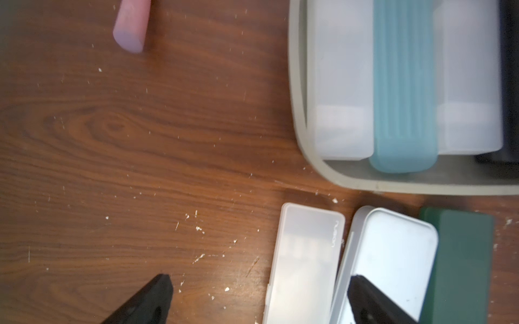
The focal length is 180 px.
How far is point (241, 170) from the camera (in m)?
0.22
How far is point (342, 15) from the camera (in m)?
0.20
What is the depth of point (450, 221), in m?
0.21
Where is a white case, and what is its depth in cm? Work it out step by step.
Pixel: (307, 252)
Edges: (273, 262), (336, 273)
Apparent size = sqrt((336 - 273)^2 + (273 - 262)^2) = 64 px
Actual size ≈ 7.0 cm
Distance = focal length * actual size / apparent size = 180 * 7.0 / 64 = 19.7 cm
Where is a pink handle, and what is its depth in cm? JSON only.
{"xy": [130, 27], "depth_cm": 18.4}
